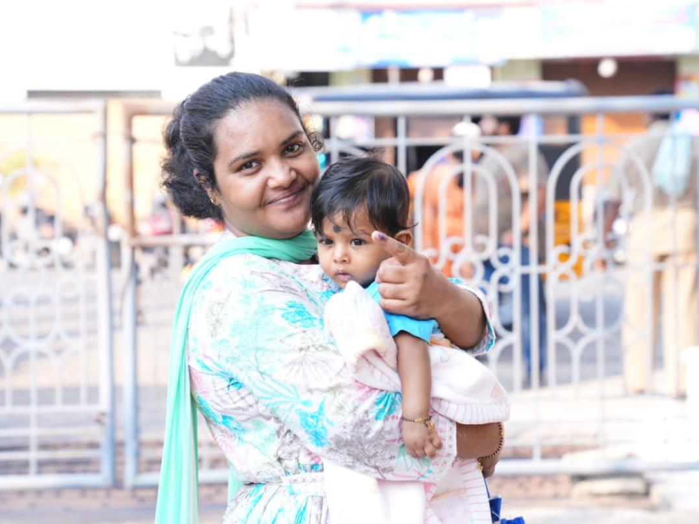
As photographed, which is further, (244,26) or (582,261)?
(244,26)

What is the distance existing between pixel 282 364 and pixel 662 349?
4.30 meters

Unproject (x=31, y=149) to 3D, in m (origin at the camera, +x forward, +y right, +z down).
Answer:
(4.85, -1.54, -0.54)

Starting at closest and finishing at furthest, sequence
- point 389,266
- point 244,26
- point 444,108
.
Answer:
point 389,266
point 444,108
point 244,26

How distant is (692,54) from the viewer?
17.1 m

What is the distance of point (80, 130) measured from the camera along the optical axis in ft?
39.1

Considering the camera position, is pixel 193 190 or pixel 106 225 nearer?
pixel 193 190

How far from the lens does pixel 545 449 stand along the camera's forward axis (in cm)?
550

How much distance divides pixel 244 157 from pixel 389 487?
66 centimetres

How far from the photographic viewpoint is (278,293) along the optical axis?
5.69 ft

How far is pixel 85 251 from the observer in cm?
492

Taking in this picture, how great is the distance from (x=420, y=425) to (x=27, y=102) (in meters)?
3.76

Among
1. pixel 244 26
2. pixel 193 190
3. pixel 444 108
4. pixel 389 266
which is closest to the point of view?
pixel 389 266

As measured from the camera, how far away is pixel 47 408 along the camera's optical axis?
4913 millimetres

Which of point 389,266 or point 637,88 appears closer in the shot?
point 389,266

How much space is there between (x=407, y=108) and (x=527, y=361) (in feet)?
9.21

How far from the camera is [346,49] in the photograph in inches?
634

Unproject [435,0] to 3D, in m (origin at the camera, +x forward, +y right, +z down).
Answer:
(16.10, 1.38, -4.20)

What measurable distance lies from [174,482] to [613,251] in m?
3.43

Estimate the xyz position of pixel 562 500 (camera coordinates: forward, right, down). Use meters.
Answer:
(4.82, 1.03, 1.15)

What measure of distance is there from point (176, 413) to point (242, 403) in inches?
8.1

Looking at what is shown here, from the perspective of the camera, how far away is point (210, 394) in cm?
183

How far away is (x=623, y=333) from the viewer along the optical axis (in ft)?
17.1
